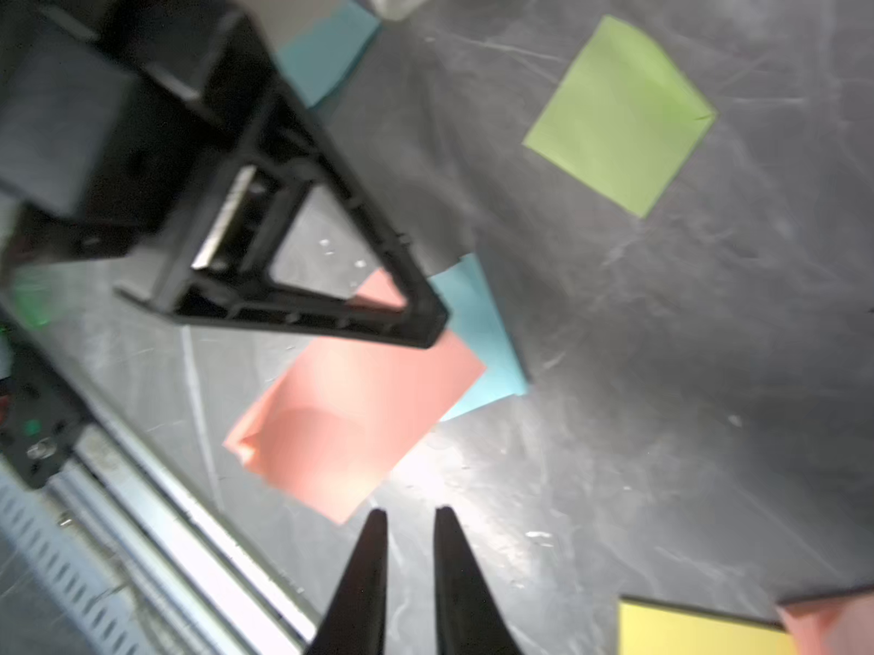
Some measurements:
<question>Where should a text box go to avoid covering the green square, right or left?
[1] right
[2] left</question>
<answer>[2] left</answer>
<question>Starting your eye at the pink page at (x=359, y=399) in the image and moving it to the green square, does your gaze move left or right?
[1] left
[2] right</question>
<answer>[2] right</answer>
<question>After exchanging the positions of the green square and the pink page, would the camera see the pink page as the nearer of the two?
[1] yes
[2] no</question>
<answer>[2] no</answer>
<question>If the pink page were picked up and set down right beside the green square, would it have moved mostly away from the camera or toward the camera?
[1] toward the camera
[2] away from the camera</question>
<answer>[2] away from the camera</answer>
